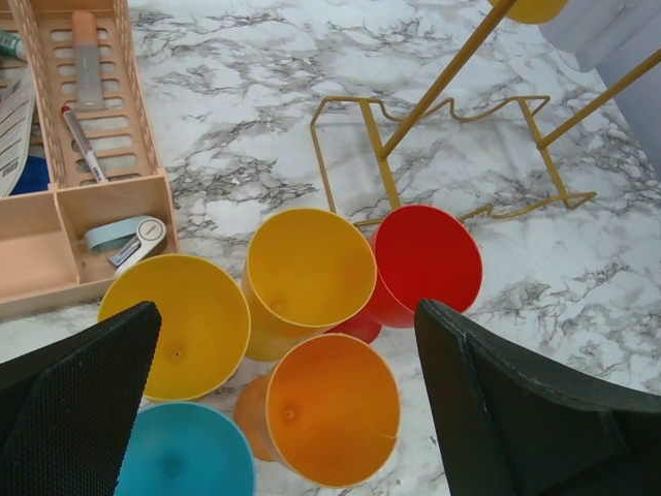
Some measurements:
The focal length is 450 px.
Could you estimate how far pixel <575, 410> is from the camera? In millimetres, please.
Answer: 64 millimetres
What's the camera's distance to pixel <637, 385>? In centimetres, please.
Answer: 54.3 centimetres
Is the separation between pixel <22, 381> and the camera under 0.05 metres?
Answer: no
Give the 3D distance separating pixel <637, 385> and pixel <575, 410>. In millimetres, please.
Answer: 597 millimetres
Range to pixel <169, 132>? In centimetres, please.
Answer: 47.2 centimetres
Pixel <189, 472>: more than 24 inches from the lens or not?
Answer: no
